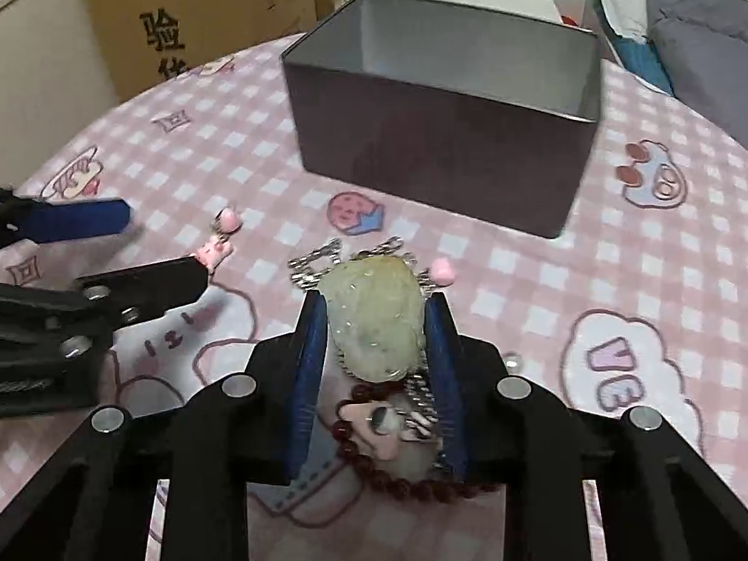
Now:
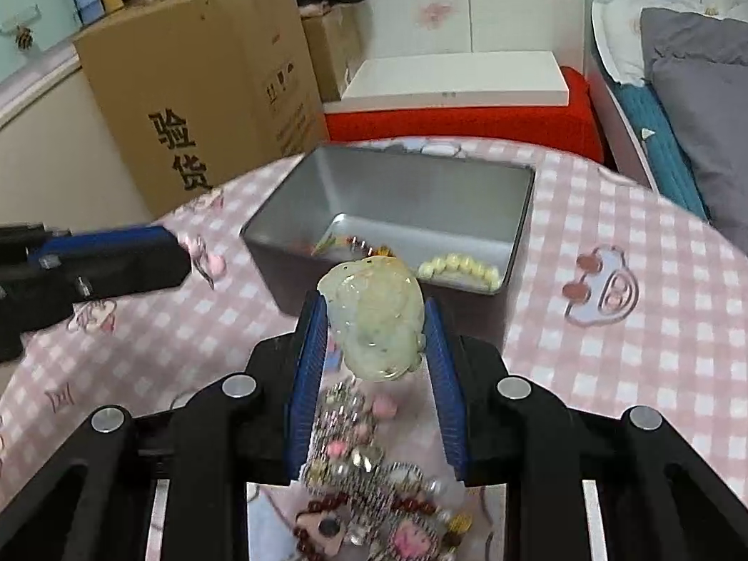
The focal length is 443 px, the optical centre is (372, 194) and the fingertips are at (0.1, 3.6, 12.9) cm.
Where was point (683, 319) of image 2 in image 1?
[731, 219]
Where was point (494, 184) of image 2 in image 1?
[555, 44]
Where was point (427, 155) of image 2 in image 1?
[480, 9]
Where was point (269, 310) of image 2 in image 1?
[292, 168]
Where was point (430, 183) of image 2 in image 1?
[482, 40]
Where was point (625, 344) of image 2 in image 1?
[683, 231]
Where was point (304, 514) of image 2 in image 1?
[347, 404]
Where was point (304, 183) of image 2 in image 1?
[340, 33]
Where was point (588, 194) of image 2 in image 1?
[627, 94]
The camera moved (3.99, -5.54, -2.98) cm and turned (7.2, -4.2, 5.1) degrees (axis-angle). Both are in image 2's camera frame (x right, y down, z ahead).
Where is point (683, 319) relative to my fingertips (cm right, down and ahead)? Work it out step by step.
Match in image 1: (731, 219)
Lens distortion: too large to triangulate
Depth: about 20.6 cm
Right of the camera: about 18.3 cm
Down from the camera: about 7.4 cm
Offset = (right, down, depth) - fingertips = (18.3, 7.4, 20.6) - (0.1, 3.6, 12.9) = (18.2, 3.8, 7.7) cm
Between the fingers? no
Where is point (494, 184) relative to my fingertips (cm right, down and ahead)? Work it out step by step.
Match in image 1: (555, 44)
Lens distortion: too large to triangulate
Depth: about 25.1 cm
Right of the camera: about 7.1 cm
Down from the camera: about -0.6 cm
Offset = (right, down, depth) - fingertips = (7.1, -0.6, 25.1) - (0.1, 3.6, 12.9) = (7.0, -4.2, 12.2) cm
Between the fingers? no
